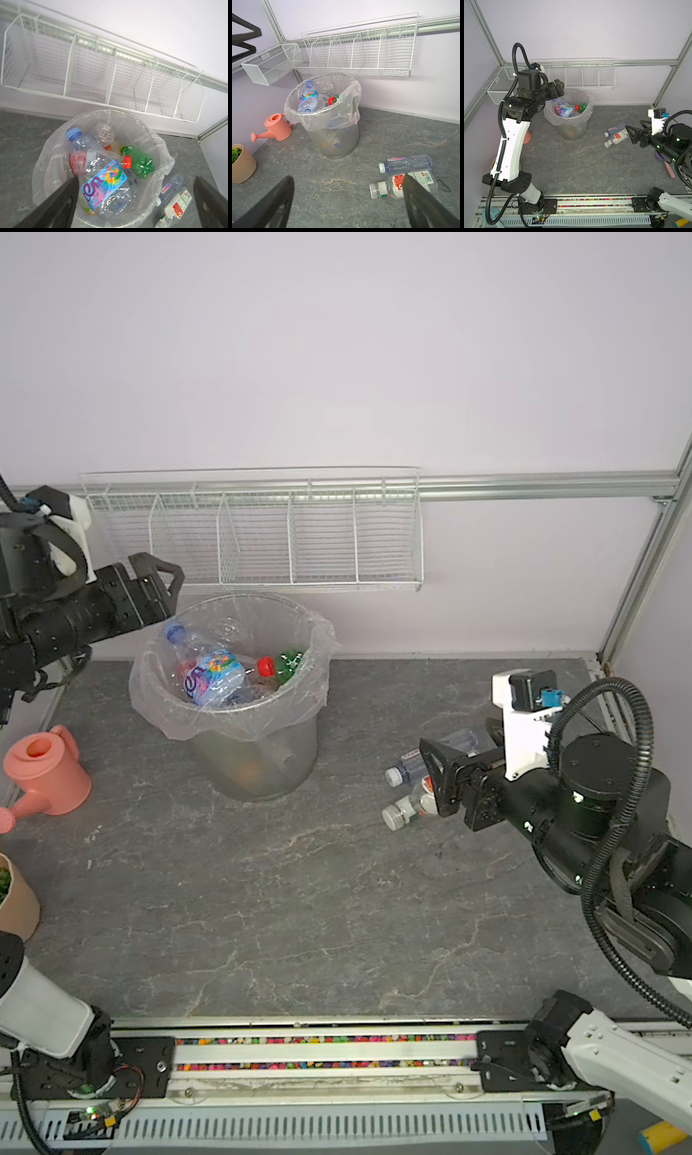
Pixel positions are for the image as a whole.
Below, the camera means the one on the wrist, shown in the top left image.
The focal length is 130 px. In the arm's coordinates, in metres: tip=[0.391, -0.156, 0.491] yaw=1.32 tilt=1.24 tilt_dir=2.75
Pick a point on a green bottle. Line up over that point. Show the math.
Green bottle: at (138, 161)
Going straight down, the gripper lands at: (89, 218)
Error right in the image ≈ 0.104 m
Error up in the image ≈ 0.118 m
Image right, in the arm's axes = (cos(yaw), sin(yaw)) = (cos(1.32), sin(1.32)) = (0.248, 0.969)
Image up, in the arm's axes = (-sin(yaw), cos(yaw)) = (-0.969, 0.248)
Move = error right · image right + error up · image up = 0.104 · (0.248, 0.969) + 0.118 · (-0.969, 0.248) = (-0.089, 0.130) m
New position = tip + move = (0.391, -0.156) + (-0.089, 0.130) = (0.302, -0.026) m
Distance to move = √((-0.089)² + 0.130²) = 0.158 m
Lined up before the move (within 0.02 m)? 0.158 ≥ 0.02, so no
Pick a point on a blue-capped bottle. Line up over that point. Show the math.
Blue-capped bottle: at (104, 183)
Going straight down, the gripper lands at: (89, 218)
Error right in the image ≈ 0.018 m
Error up in the image ≈ 0.052 m
Image right, in the arm's axes = (cos(yaw), sin(yaw)) = (cos(1.32), sin(1.32)) = (0.248, 0.969)
Image up, in the arm's axes = (-sin(yaw), cos(yaw)) = (-0.969, 0.248)
Move = error right · image right + error up · image up = 0.018 · (0.248, 0.969) + 0.052 · (-0.969, 0.248) = (-0.046, 0.030) m
New position = tip + move = (0.391, -0.156) + (-0.046, 0.030) = (0.345, -0.126) m
Distance to move = √((-0.046)² + 0.030²) = 0.055 m
Lined up before the move (within 0.02 m)? 0.055 ≥ 0.02, so no
